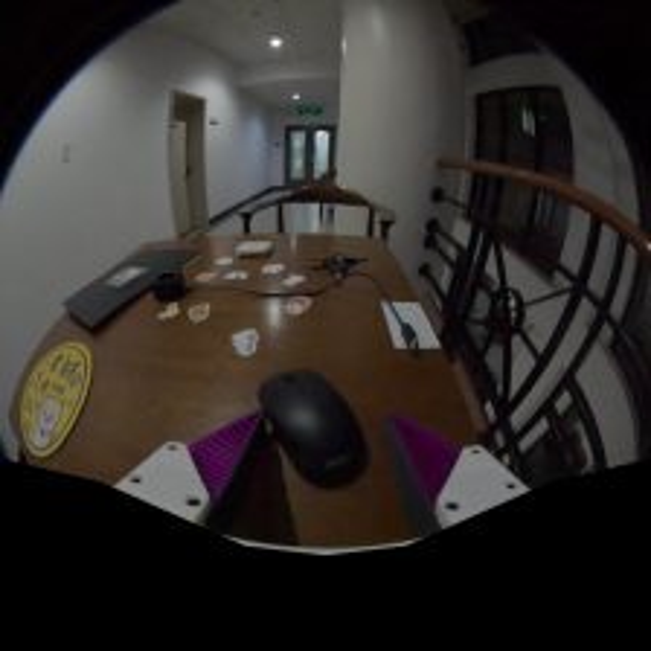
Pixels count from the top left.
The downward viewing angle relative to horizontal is 36°.
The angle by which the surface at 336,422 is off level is 21°.
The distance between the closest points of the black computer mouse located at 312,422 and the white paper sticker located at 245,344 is 82 mm.
